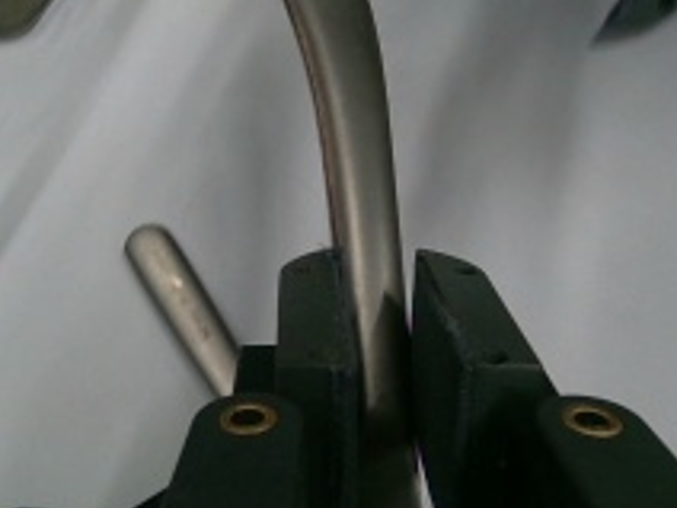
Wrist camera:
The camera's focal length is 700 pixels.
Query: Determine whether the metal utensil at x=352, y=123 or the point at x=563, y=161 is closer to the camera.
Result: the metal utensil at x=352, y=123
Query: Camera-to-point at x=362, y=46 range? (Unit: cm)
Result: ~13.0 cm
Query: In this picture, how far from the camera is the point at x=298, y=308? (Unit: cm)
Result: ~8.6 cm
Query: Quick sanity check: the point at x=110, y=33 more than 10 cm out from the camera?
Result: yes
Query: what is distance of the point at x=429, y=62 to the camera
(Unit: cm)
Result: ~22.4 cm
